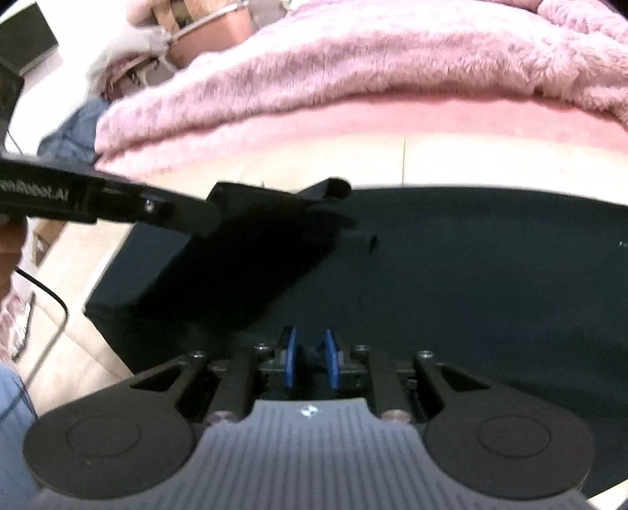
farther target (pixel <526, 186>, pixel <155, 52>): Pixel <155, 52>
Euclidean pixel <526, 186>–pixel <245, 479>: 27.8 centimetres
depth order pixel <333, 231> vs pixel <245, 479> - farther: Pixel <333, 231>
pixel <267, 337> depth value: 16.8 centimetres
